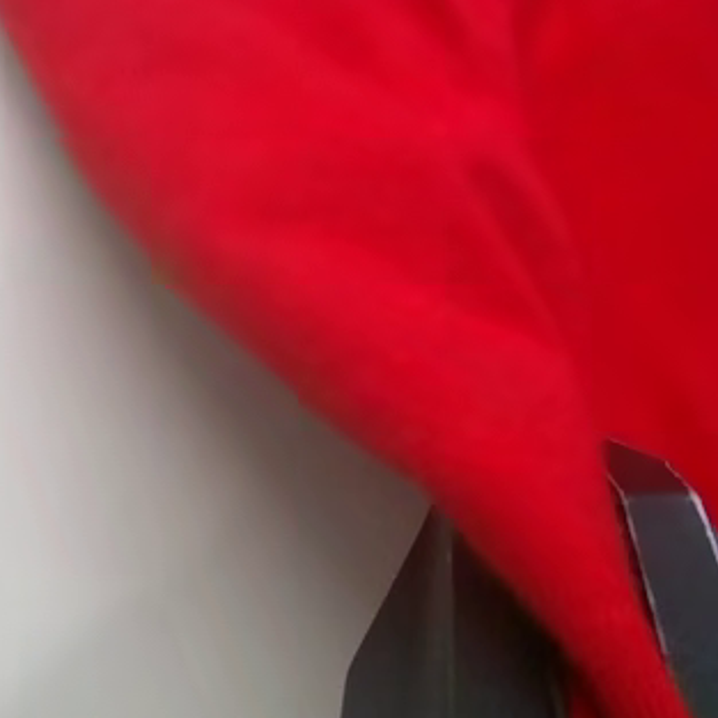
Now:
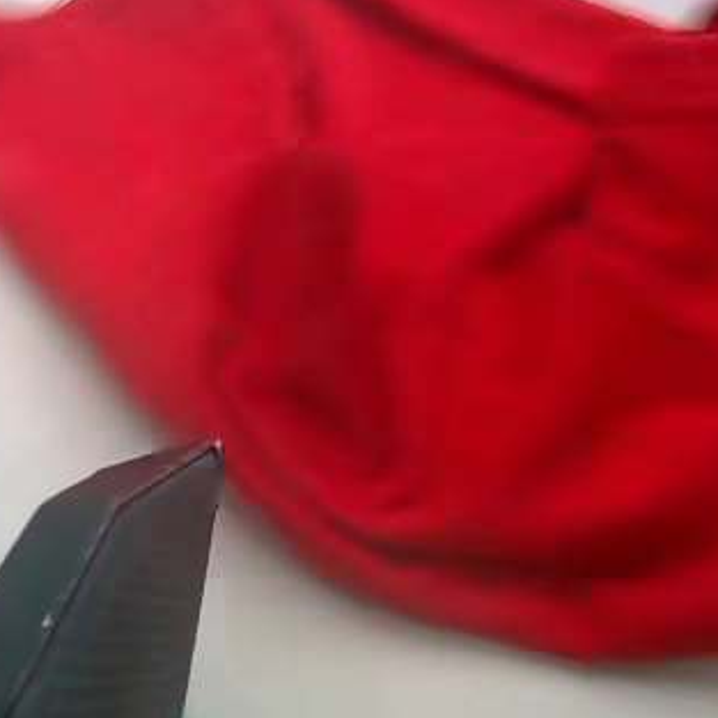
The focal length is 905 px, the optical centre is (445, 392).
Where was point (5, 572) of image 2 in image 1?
on the gripper
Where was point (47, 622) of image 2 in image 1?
on the gripper
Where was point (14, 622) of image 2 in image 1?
on the gripper
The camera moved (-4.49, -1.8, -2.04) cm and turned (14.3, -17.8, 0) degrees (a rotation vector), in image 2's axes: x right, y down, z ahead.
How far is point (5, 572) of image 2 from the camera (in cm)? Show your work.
Same point in image 1: it moves with the camera, so can't triangulate
Depth ≈ 6.8 cm
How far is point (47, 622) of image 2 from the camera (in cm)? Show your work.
Same point in image 1: it moves with the camera, so can't triangulate
Depth ≈ 6.2 cm
